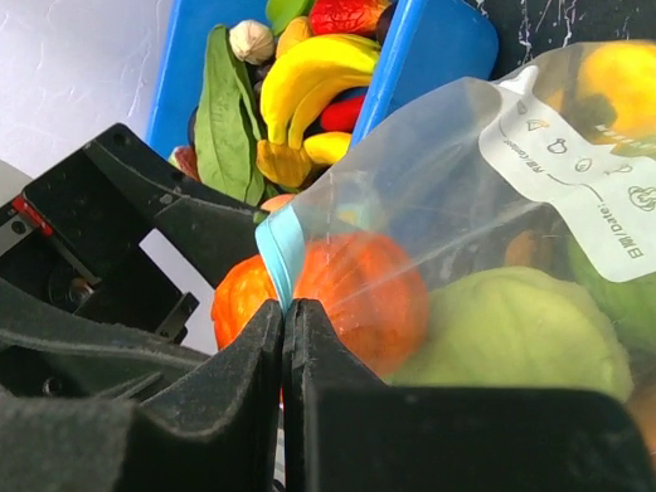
Query: Find the depth of pixel <601, 32>. (in centimetres) A rough figure will do.
Result: 35 centimeters.
Query: Estimate the true distance between the zipper strip at <280, 248> and the blue bin at <413, 15>. (in centimetres) A rough figure will do.
Result: 21 centimeters.
Query: please estimate depth for the blue bin at <413, 15>
(in centimetres) A rough figure will do.
Result: 31 centimeters.
Query: I need to know which is nearer the camera, pixel <130, 277> or the zipper strip at <280, 248>.
Result: The zipper strip at <280, 248>.
Query: Depth-wise, pixel <229, 150> or pixel <184, 359>: which comes first?
Result: Pixel <184, 359>.
Query: Tell me the distance between the camera and pixel <285, 229>. (in centimetres) A rough figure will do.
Result: 17 centimeters.
